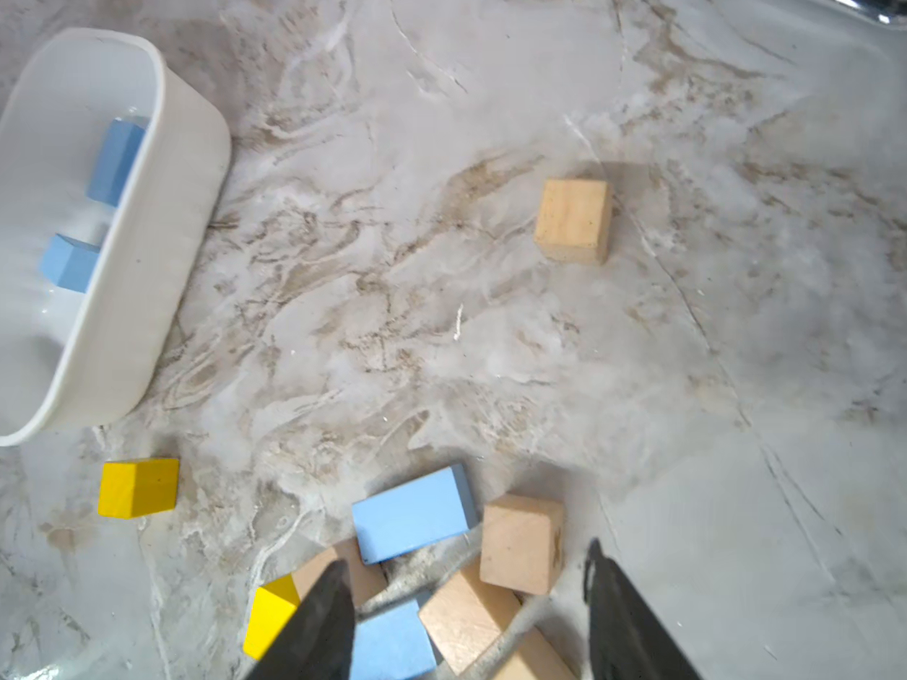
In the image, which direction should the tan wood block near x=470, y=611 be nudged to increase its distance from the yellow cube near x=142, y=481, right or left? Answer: right
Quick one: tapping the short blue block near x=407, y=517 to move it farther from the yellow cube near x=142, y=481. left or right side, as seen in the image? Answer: left
